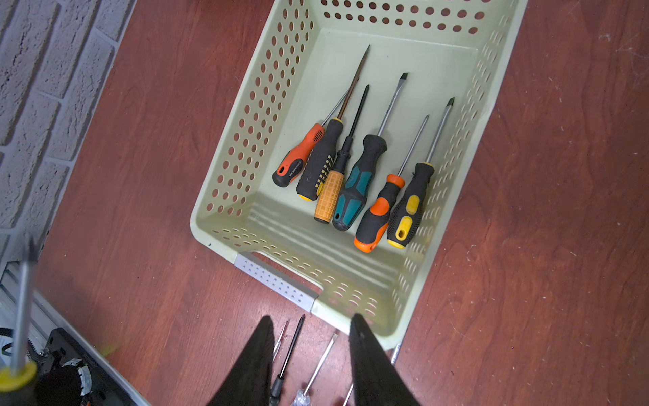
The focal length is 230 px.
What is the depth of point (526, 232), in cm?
21.0
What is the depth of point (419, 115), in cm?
25.1
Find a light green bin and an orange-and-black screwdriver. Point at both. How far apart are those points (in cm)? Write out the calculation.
Light green bin: at (447, 41), depth ≈ 24.8 cm
Orange-and-black screwdriver: at (373, 226), depth ≈ 22.6 cm
Offset in the image plane ≈ 20.5 cm
Depth offset = 24.8 − 22.6 = 2.2 cm
Total distance = √(offset in the image plane² + depth offset²) = √(20.5² + 2.2²) = 20.6 cm
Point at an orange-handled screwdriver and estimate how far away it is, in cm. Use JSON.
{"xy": [291, 165], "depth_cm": 26.6}
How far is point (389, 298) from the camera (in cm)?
22.6
